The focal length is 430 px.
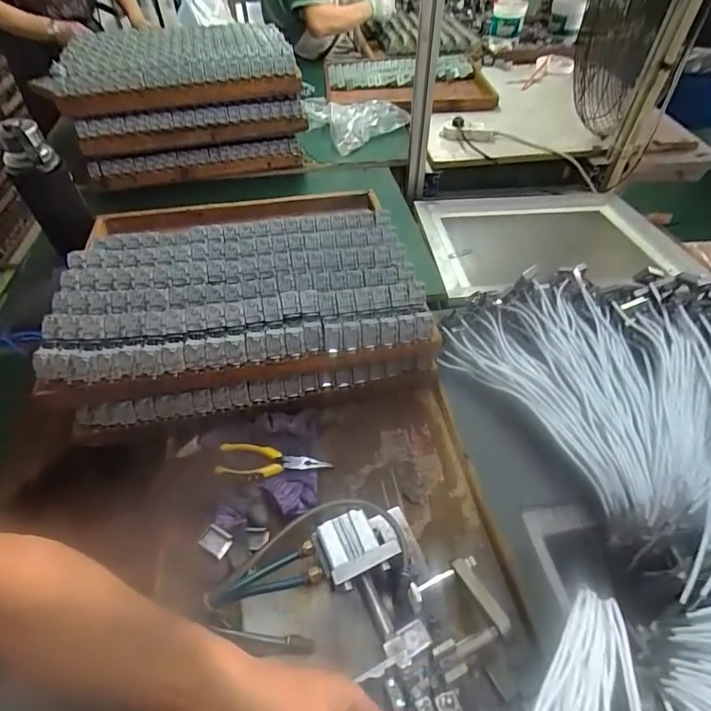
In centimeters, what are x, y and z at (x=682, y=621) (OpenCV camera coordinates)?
(33.4, 27.1, 43.8)

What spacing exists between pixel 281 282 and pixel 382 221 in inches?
8.39

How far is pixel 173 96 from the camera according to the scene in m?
0.893

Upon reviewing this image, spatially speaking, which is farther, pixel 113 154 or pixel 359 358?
pixel 113 154

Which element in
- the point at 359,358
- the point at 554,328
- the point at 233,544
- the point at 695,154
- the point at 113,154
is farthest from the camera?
the point at 695,154

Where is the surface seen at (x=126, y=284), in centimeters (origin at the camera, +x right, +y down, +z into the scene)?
(-31.1, -9.7, 58.3)

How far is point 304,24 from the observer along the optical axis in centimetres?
155.8

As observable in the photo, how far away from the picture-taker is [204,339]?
20.19 inches

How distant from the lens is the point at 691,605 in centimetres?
44.6

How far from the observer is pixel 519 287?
0.649 metres

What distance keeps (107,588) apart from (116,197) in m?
0.953

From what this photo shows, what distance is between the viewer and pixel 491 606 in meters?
0.413

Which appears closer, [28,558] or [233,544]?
[28,558]

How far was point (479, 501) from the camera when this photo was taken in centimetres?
54.3

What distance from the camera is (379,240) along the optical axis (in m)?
0.674

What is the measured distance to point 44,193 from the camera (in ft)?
2.372

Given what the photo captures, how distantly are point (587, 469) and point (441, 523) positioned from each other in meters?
0.195

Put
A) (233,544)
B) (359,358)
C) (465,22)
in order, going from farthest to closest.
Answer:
(465,22) > (359,358) > (233,544)

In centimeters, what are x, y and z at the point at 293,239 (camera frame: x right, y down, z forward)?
(-9.5, -17.7, 65.3)

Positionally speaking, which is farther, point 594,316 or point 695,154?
point 695,154

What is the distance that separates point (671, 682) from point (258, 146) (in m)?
1.135

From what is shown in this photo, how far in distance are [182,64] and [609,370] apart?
1.006 metres

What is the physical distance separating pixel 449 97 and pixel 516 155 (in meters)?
0.334
